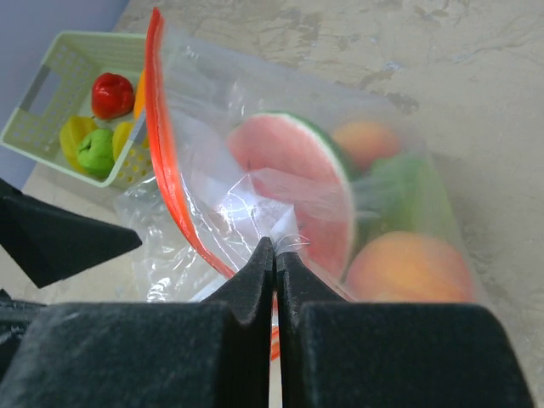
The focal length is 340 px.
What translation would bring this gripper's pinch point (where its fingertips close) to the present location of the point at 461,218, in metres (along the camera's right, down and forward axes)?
(0.167, -0.007, 0.150)

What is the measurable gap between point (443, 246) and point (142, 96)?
0.400m

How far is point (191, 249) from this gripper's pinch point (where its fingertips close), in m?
0.280

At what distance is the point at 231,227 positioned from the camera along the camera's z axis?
165mm

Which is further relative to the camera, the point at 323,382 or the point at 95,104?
the point at 95,104

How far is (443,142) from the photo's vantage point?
1.068 feet

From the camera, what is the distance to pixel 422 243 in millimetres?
279

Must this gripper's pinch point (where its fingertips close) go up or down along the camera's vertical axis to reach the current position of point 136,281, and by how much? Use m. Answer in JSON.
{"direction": "down", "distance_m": 0.079}

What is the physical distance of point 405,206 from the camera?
29.1 centimetres

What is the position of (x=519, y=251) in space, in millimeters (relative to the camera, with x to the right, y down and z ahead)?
(201, 35, 274)

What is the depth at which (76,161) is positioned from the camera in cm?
47.3

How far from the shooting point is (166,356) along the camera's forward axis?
0.031 metres

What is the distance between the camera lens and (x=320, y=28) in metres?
0.430

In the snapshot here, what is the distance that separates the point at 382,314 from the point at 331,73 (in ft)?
1.352

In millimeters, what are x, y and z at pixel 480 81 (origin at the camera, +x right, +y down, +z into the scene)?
(202, -127, 328)

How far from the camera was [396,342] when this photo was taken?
32mm

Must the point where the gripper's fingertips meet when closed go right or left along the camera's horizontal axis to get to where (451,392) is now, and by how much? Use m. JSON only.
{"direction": "right", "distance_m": 0.017}

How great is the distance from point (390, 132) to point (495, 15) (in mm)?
163

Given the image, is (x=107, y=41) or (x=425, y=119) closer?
(x=425, y=119)

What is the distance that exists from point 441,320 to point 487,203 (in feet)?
1.022

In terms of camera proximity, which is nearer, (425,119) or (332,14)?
(425,119)

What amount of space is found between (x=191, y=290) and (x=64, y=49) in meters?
0.468

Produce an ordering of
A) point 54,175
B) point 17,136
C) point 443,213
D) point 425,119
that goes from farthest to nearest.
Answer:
point 54,175
point 17,136
point 425,119
point 443,213

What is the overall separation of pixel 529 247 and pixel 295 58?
1.100 ft

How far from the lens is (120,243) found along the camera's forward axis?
0.230 meters

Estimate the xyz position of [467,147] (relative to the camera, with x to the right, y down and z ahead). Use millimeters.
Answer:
(180, -58, 315)

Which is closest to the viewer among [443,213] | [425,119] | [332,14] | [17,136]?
[443,213]
